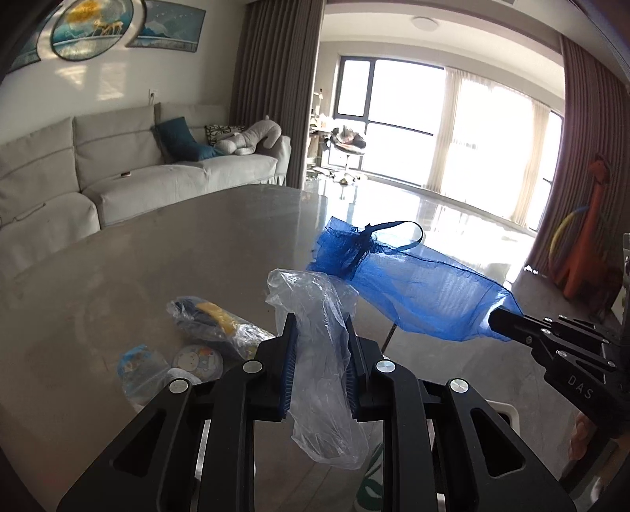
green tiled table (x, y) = no green tiled table visible
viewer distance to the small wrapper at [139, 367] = 168 mm
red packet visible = no
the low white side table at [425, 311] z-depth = not found
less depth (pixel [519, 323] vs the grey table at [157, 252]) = pixel [519, 323]
